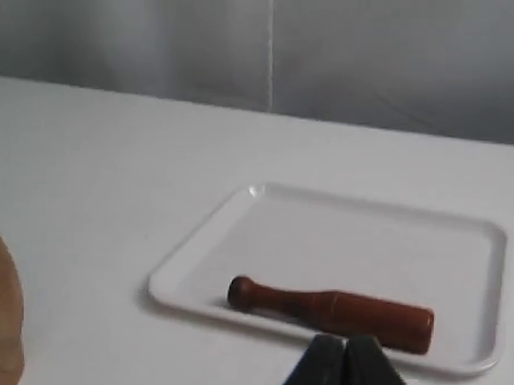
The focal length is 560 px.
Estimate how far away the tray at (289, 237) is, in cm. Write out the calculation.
True size ≈ 26.3 cm
Edge pixels: (192, 232), (503, 306)
Size in the image = √((503 - 192)² + (306 - 232)²) = 320 px
Depth = focal length · true size / size in the image = 560 · 26.3 / 320 = 46.0 cm
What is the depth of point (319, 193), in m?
0.545
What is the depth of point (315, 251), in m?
0.478
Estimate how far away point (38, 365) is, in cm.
36.1
